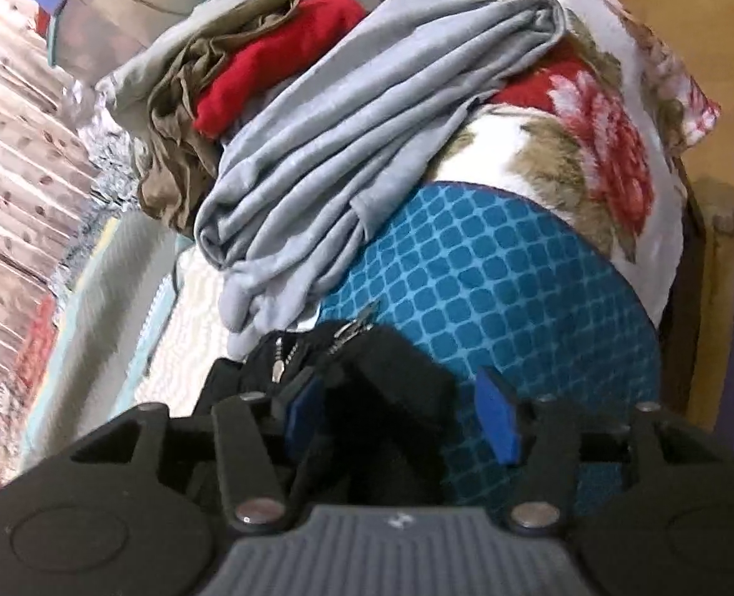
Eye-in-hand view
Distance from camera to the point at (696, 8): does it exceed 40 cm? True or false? True.
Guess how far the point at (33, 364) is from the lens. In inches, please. 38.0 in.
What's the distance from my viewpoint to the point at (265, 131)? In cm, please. 29.7 cm.
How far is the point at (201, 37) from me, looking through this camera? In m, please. 0.344 m.
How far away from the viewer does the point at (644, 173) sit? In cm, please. 24.0 cm.
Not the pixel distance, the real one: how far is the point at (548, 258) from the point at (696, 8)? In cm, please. 107.4 cm.
